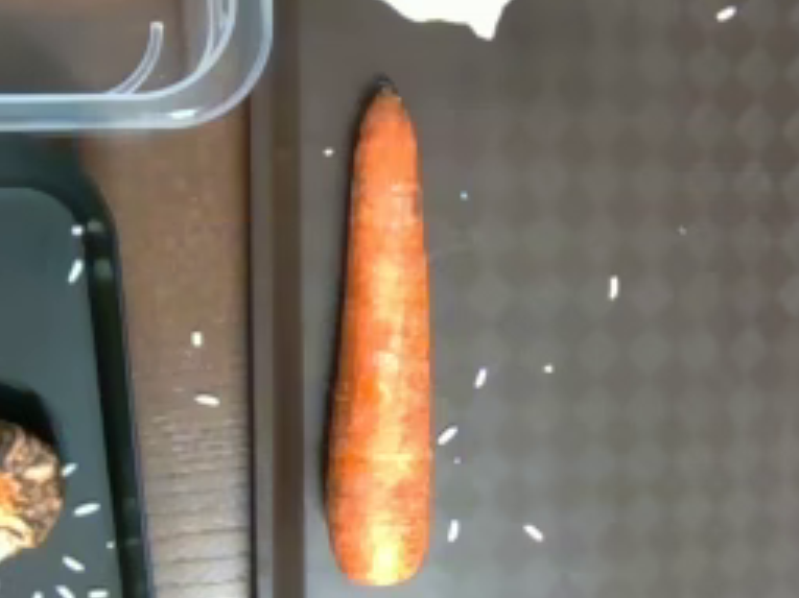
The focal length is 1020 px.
1. Tell me how wide the carrot at pixel (380, 436) is.
(A) 43 mm
(B) 23 mm
B
2. Can you estimate how long the carrot at pixel (380, 436) is?
(A) 138 mm
(B) 82 mm
A
